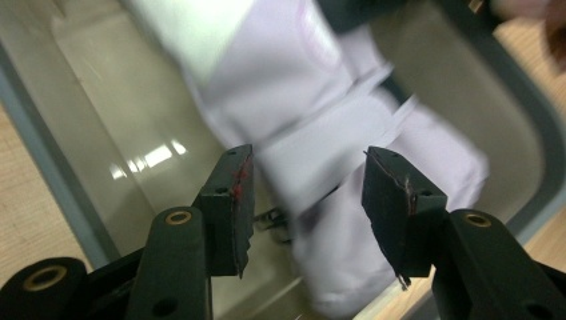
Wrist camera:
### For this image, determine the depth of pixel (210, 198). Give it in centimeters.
7.2 cm.

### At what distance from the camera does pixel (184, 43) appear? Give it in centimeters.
9.4 cm.

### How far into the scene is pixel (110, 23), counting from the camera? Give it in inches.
7.6 in.

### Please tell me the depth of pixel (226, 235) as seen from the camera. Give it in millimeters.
72 mm.

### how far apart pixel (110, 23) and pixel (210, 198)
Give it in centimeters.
18.6 cm.

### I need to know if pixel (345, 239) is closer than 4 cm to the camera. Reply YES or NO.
NO.

